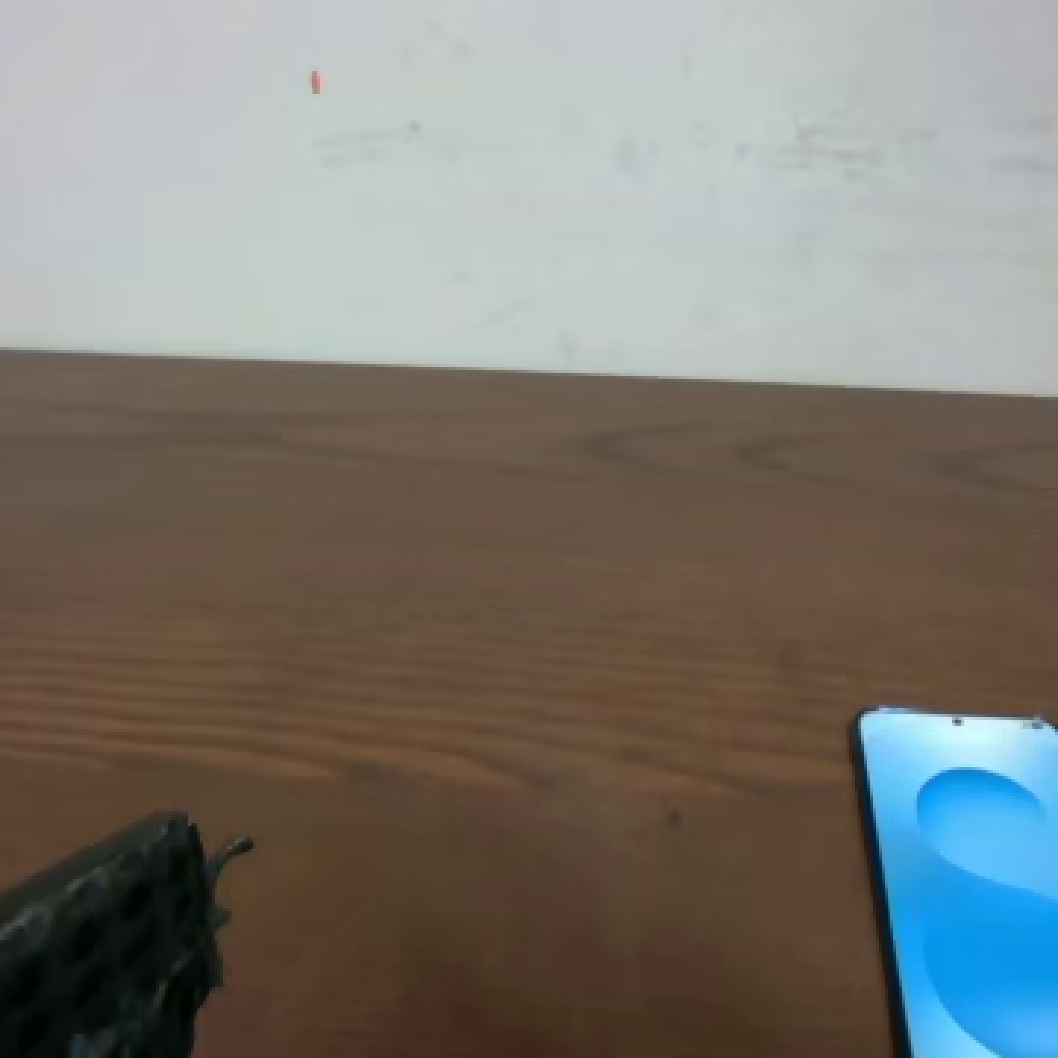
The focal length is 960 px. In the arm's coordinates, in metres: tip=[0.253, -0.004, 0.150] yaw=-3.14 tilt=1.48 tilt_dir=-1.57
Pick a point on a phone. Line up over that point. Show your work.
Phone: pixel (1015, 980)
Spot straight below the gripper: below the picture
Error right in the picture ≈ 0.105 m
Error up in the picture ≈ 0.094 m
Picture right, in the arm's axes = (cos(yaw), sin(yaw)) = (cos(-3.14), sin(-3.14)) = (-1.000, -0.002)
Picture up, in the arm's axes = (-sin(yaw), cos(yaw)) = (0.002, -1.000)
Move = error right · picture right + error up · picture up = 0.105 · (-1.000, -0.002) + 0.094 · (0.002, -1.000) = (-0.105, -0.094) m
Target = tip + move = (0.253, -0.004) + (-0.105, -0.094) = (0.148, -0.098) m
Distance to move = √((-0.105)² + (-0.094)²) = 0.141 m
Lined up already (within 0.02 m)? 0.141 ≥ 0.02, so no
